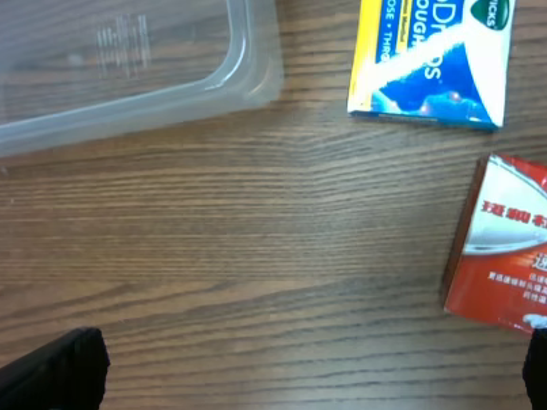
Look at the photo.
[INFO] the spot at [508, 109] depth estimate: 239 mm.
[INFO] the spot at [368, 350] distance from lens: 273 mm.
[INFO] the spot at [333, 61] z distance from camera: 267 mm.
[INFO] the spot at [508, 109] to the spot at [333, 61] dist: 106 mm.
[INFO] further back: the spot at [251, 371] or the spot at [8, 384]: The spot at [251, 371].
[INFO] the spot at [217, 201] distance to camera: 296 mm.
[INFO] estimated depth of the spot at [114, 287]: 325 mm.
